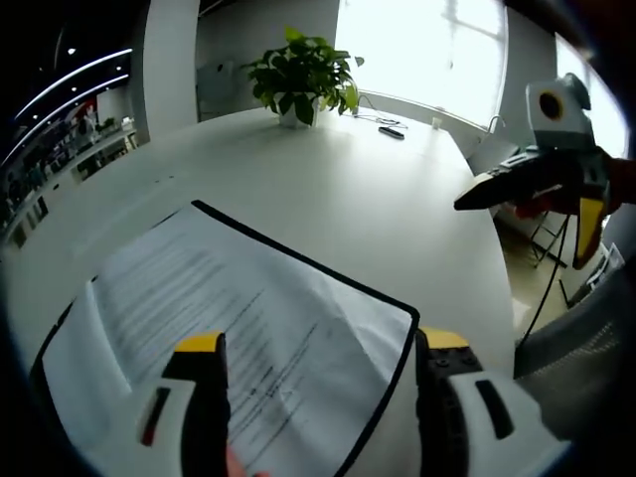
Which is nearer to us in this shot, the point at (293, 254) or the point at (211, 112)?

The point at (293, 254) is in front.

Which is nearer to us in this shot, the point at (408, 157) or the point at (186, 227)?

The point at (186, 227) is in front.

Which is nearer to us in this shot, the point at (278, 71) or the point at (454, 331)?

The point at (454, 331) is in front.

